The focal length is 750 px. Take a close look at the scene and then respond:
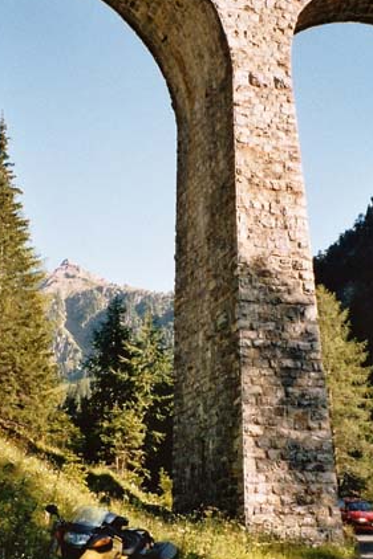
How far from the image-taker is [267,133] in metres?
16.0

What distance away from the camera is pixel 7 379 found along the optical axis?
26.7m

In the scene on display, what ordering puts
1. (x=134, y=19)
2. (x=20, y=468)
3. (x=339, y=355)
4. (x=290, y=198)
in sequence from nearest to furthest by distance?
(x=20, y=468) → (x=290, y=198) → (x=134, y=19) → (x=339, y=355)

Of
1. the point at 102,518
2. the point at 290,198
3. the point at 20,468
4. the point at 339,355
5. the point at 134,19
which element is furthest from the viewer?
the point at 339,355

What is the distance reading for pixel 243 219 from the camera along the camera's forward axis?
599 inches

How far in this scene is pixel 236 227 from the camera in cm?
1513

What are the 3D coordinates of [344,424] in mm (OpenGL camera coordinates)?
(7429, -6886, -35621)

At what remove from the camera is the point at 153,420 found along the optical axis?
39.2m

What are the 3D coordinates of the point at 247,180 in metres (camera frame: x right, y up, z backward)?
(1.24, 2.01, -15.52)

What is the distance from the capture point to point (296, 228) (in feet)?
51.3

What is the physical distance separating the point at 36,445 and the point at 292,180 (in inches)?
563

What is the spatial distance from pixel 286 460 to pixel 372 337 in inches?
1932

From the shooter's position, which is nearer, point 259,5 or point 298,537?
point 298,537

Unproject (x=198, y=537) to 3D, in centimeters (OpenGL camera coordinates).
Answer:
(19, -416, -1197)

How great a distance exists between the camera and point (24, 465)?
13.3 meters

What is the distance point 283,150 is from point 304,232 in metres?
1.85

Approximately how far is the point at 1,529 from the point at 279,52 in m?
12.1

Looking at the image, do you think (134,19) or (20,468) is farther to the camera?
(134,19)

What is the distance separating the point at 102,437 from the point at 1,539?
26466 millimetres

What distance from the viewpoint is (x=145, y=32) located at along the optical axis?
18.7 m

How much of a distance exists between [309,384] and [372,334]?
48.9m

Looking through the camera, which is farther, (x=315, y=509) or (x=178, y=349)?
(x=178, y=349)

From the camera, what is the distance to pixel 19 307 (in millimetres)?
28940
